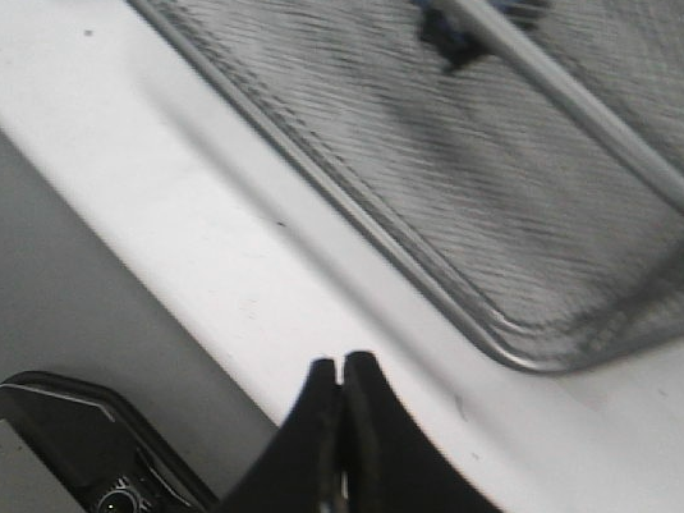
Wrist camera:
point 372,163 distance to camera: 29.6 cm
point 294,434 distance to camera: 8.5 cm
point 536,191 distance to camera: 28.7 cm
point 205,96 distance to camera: 30.5 cm
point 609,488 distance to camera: 27.0 cm
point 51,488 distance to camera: 73.7 cm
